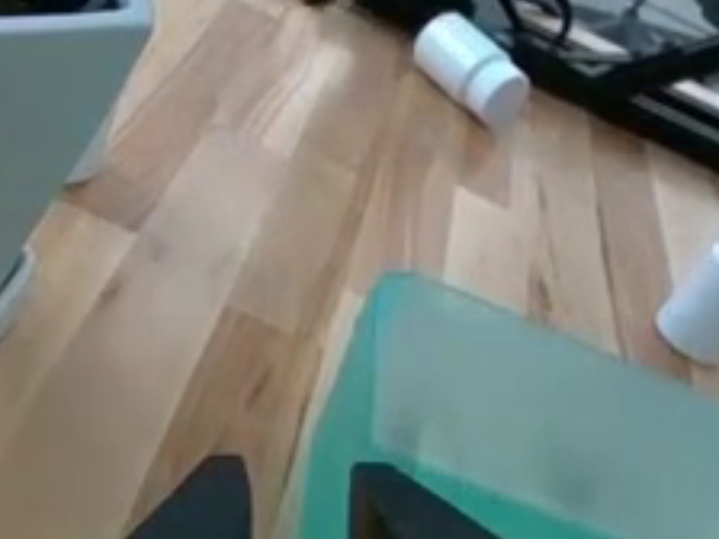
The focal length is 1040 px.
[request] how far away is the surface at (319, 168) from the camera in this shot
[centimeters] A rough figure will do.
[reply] 54
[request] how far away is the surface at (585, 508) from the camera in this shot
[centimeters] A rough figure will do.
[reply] 40
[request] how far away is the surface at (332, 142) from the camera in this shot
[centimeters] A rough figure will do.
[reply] 57
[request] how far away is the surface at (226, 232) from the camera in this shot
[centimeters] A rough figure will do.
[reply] 45
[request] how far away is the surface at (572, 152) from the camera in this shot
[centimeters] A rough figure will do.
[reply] 71
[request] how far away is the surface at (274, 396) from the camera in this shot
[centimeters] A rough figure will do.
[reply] 38
